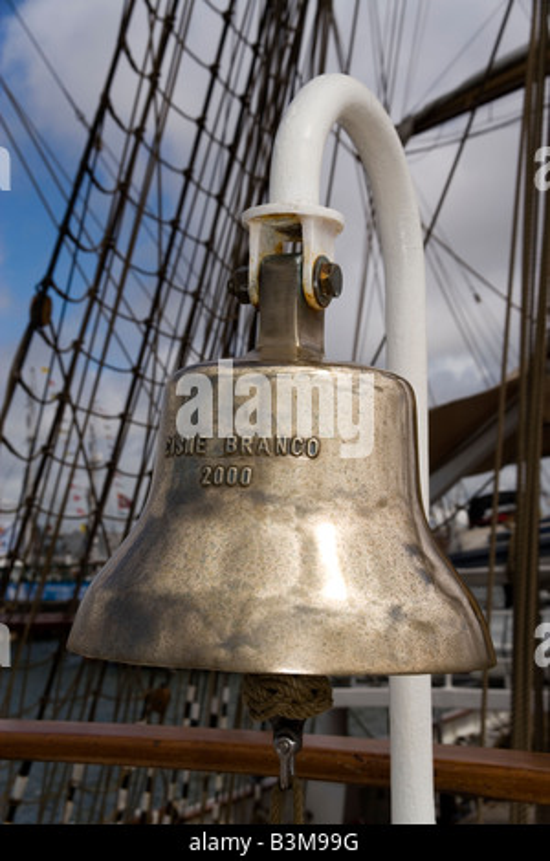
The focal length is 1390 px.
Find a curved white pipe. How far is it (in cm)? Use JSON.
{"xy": [398, 339], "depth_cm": 125.3}
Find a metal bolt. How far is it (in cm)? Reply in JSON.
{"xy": [327, 281], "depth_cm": 89.9}
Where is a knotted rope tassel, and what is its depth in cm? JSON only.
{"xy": [286, 697], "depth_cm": 96.6}
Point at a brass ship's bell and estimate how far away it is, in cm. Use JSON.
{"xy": [285, 521], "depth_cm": 89.3}
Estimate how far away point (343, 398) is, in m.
0.925
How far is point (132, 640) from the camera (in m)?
0.849
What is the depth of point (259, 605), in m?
0.836
